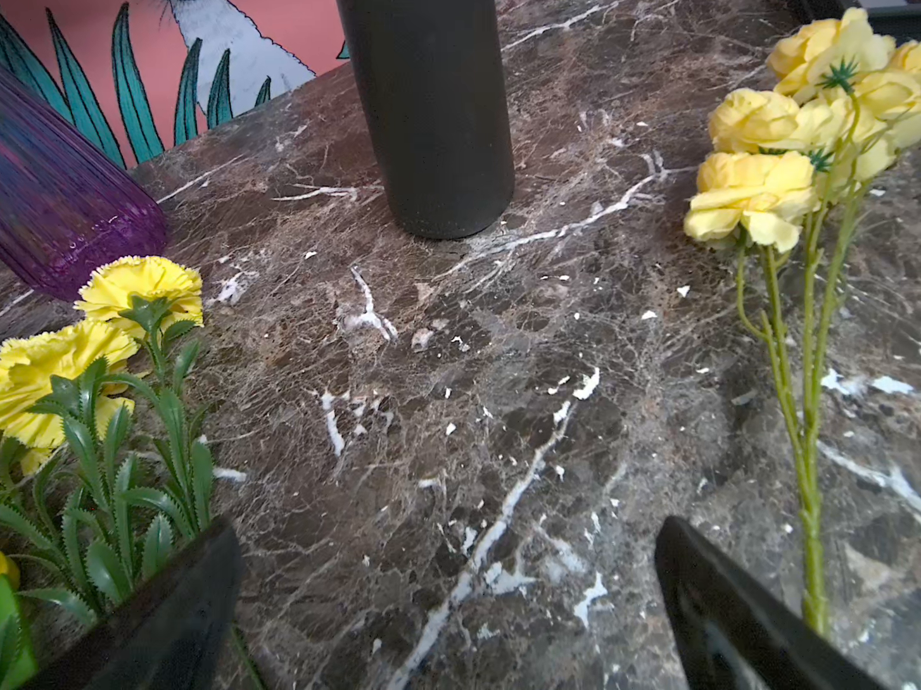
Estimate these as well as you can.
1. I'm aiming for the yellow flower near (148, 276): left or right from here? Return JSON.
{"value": "left"}
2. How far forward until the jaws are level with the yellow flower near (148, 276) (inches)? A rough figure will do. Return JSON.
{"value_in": 7}
